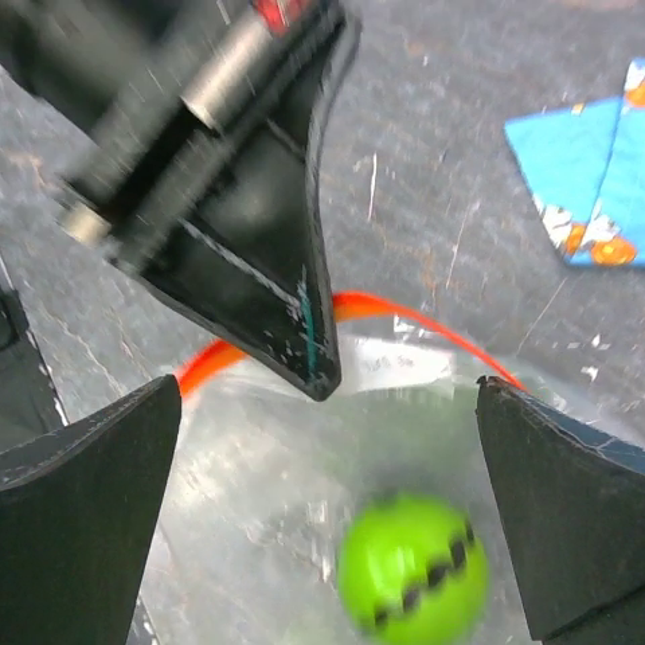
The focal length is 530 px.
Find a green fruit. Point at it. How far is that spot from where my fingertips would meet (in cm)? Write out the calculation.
Where the fingertips would meet: at (326, 383), depth ≈ 14.9 cm
Green fruit: at (411, 574), depth ≈ 24.9 cm
Forward = object depth − fingertip depth = 24.9 − 14.9 = 10.0 cm
Right of the fingertips ≈ 3.9 cm
Down from the fingertips ≈ 10.3 cm
Total distance = √(forward² + right² + down²) = √(10.0² + 3.9² + 10.3²) = 14.9 cm
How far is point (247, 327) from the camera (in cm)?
17.7
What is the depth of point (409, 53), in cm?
51.1
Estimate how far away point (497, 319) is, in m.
0.399
